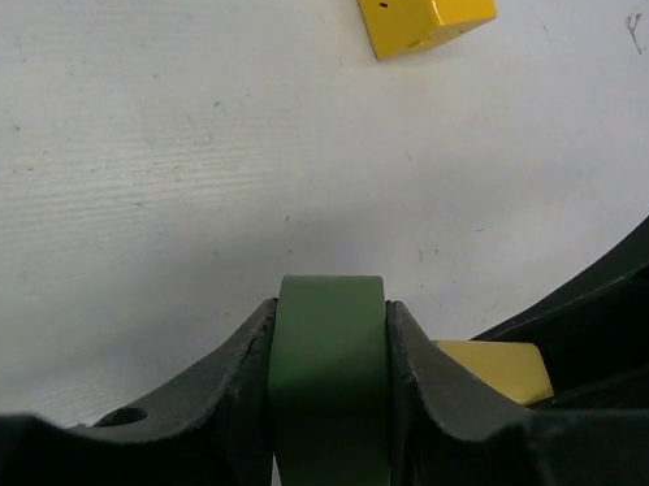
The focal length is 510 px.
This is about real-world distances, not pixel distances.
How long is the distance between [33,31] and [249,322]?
17.9 centimetres

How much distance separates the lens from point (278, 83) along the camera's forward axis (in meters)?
0.28

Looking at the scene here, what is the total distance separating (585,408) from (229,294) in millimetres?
180

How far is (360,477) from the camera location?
12.9 centimetres

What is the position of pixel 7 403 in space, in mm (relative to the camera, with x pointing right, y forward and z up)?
(-126, 213, -64)

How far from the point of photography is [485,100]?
37.8 centimetres

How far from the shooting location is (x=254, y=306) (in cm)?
27.0

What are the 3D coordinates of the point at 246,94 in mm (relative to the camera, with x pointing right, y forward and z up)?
(-42, 273, 80)

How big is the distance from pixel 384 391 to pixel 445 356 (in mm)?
20

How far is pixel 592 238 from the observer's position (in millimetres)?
449

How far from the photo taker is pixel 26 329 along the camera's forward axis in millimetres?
217

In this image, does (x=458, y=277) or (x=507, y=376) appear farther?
(x=458, y=277)

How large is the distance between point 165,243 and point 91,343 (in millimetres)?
54

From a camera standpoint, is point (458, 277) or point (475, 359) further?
point (458, 277)

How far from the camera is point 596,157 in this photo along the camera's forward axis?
0.46 m

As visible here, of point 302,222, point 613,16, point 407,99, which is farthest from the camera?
point 613,16

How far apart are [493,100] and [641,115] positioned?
0.25 metres

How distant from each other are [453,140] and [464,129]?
0.02 m

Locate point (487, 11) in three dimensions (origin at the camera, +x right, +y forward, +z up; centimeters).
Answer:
(9.8, 29.3, 14.0)

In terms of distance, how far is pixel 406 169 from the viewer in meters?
0.33

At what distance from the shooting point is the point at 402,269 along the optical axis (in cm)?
32.5

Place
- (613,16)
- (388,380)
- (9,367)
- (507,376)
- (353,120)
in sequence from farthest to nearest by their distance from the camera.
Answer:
1. (613,16)
2. (353,120)
3. (9,367)
4. (507,376)
5. (388,380)

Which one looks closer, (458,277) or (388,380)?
(388,380)
